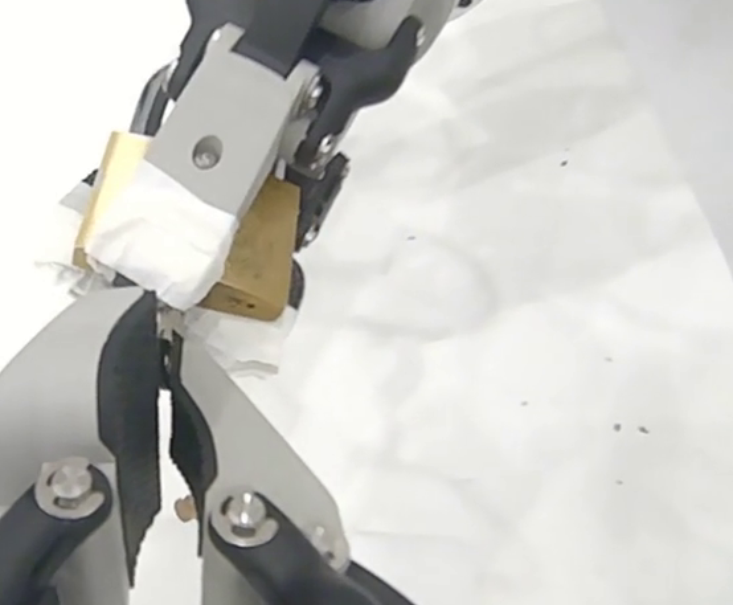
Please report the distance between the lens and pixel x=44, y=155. 37.2 centimetres
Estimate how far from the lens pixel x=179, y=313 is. 12.4 centimetres
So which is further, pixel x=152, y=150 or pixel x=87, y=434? pixel x=152, y=150
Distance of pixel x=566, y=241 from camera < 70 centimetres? yes
